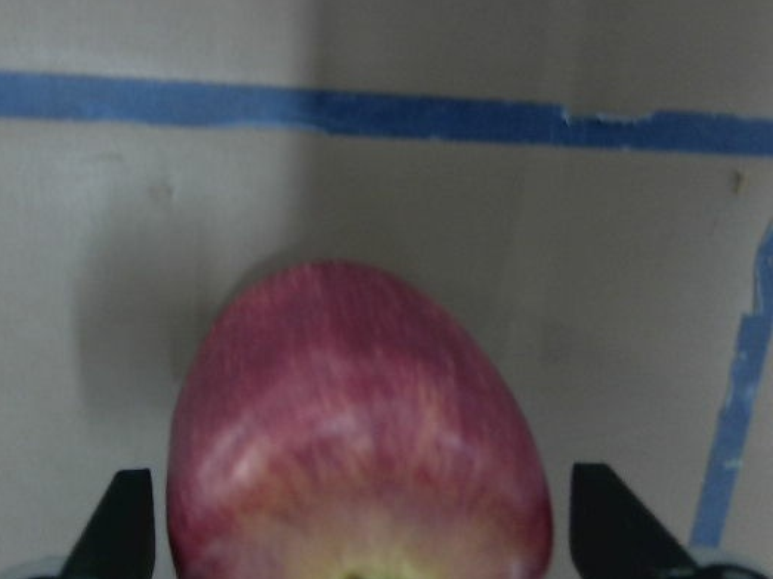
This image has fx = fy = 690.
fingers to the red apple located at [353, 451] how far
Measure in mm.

55 mm in a straight line.

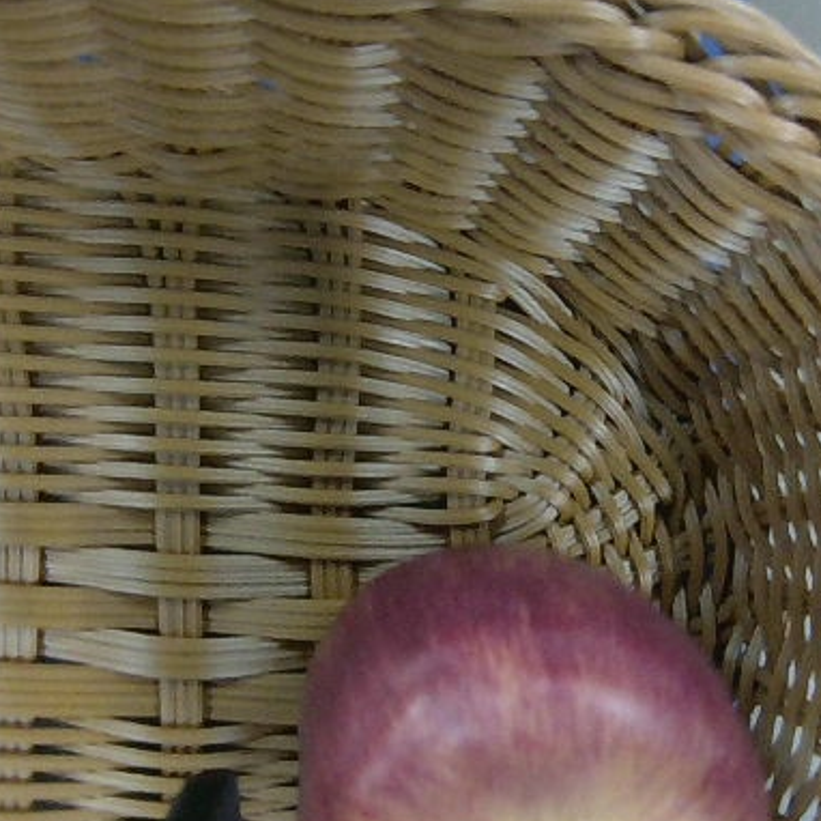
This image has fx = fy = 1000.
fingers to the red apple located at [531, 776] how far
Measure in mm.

7 mm in a straight line.

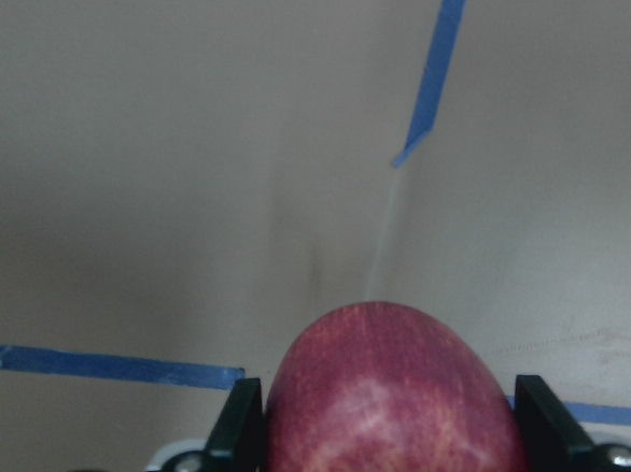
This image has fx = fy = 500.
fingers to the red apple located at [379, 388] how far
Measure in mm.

48 mm in a straight line.

